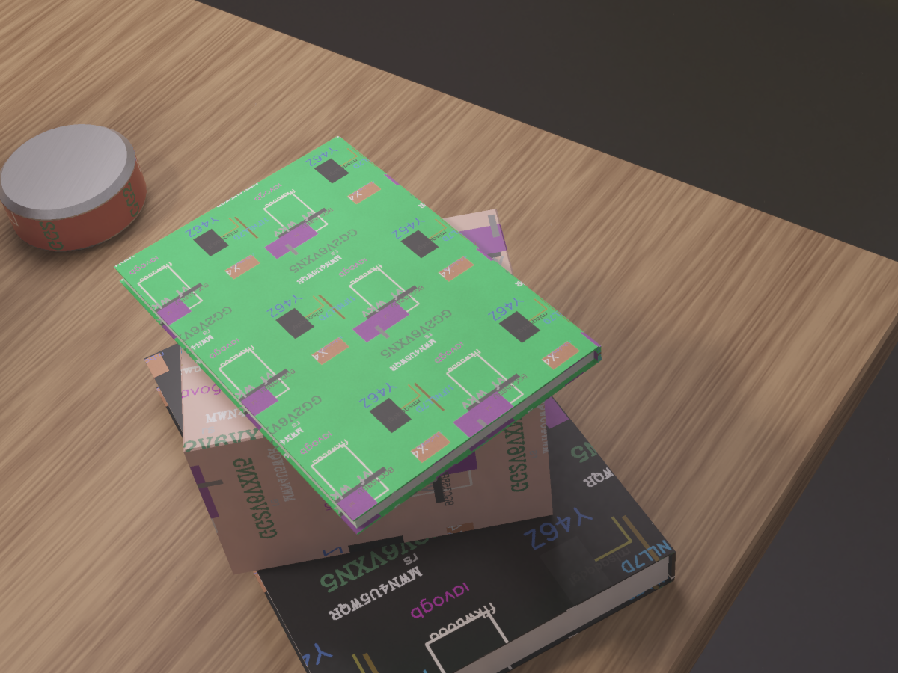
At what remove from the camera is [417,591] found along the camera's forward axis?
0.629m

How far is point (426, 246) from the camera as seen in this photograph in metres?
0.622

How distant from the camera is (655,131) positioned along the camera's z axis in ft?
5.772

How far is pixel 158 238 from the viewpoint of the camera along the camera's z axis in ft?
2.753

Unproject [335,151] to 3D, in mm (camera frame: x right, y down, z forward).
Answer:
(-55, -90, 671)

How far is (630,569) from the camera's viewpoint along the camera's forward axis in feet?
2.054

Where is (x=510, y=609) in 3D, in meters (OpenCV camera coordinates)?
(0.028, 0.122, 0.619)

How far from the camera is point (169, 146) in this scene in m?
0.895

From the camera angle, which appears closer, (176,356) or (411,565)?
(411,565)

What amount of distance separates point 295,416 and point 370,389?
33 millimetres

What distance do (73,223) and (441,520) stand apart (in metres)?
0.321

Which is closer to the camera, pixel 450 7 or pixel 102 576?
pixel 102 576

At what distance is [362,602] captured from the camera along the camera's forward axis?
24.75 inches

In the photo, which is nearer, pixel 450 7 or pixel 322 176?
pixel 322 176

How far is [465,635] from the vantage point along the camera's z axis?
61.2 cm

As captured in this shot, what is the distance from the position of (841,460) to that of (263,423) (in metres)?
0.968

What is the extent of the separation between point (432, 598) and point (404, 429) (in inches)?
4.28

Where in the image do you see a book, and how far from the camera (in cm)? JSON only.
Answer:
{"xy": [356, 327], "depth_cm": 59.4}
